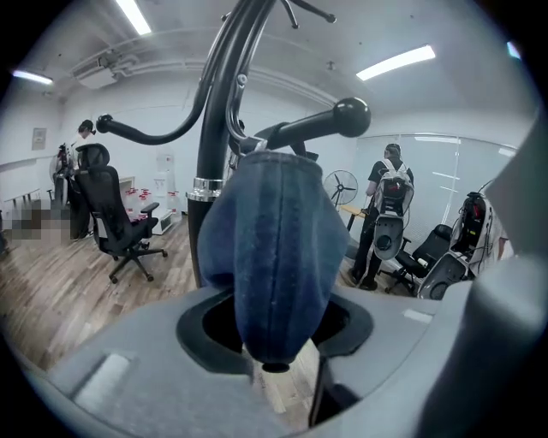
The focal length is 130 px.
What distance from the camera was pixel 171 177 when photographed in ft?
6.75

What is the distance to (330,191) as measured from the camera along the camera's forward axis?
114.77 inches

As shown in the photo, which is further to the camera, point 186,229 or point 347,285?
point 186,229

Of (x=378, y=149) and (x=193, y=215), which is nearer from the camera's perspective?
(x=193, y=215)

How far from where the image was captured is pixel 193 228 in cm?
13.4

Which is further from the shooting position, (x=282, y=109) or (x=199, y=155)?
(x=282, y=109)

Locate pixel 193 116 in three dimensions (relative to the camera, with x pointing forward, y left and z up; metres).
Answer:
(0.097, 0.080, 0.100)

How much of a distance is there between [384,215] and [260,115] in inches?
106.14

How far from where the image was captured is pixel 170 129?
179.5 cm

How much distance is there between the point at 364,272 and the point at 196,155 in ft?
10.79

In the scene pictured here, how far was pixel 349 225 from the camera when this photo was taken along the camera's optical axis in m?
2.04

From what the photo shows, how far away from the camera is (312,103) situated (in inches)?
91.48

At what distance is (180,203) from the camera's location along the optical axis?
2.32 metres

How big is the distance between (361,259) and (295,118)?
2913 mm

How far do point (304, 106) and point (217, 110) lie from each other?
3.33m

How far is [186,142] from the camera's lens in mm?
1985

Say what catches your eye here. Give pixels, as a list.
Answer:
- ball-tipped hook [352,115]
- dark blue cap [274,257]

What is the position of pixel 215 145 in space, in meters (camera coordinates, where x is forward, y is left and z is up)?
(0.114, 0.058, 0.072)
